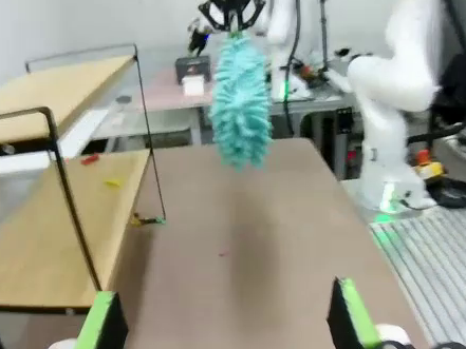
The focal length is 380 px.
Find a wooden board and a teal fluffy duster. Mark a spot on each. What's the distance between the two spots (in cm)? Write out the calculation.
Wooden board: at (30, 268), depth ≈ 41.2 cm
Teal fluffy duster: at (241, 109), depth ≈ 43.2 cm
Offset in the image plane ≈ 30.7 cm
Depth offset = 43.2 - 41.2 = 2.0 cm
Total distance = √(offset in the image plane² + depth offset²) = √(30.7² + 2.0²) = 30.8 cm
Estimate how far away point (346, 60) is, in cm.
254.2
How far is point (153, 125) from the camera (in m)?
2.175
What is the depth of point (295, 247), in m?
0.657
